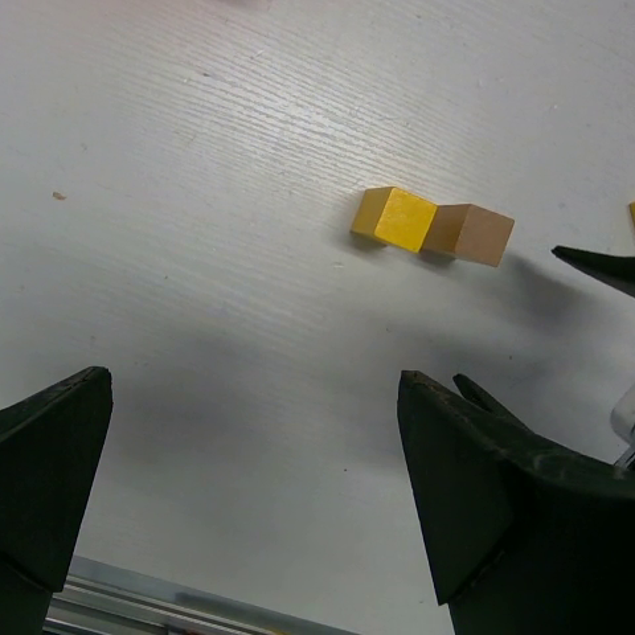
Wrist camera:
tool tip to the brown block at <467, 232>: 15.2 cm
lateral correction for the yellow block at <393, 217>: right 6.2 cm
